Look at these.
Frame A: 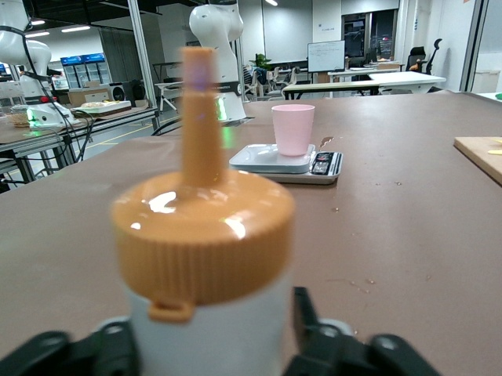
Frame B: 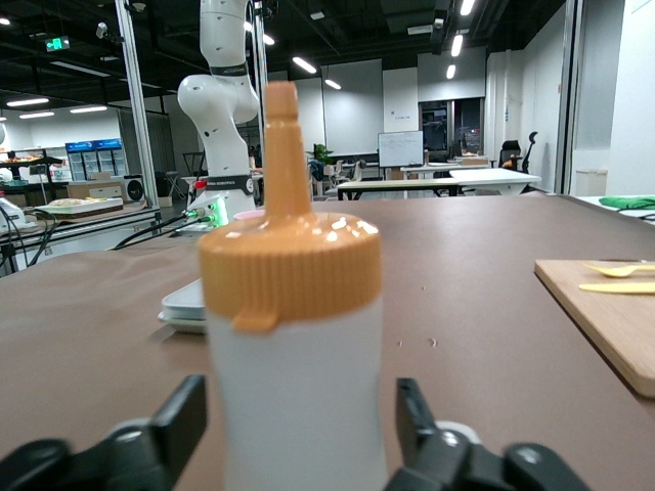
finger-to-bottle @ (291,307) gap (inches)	3.3
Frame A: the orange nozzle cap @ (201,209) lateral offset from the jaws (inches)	left 0.2
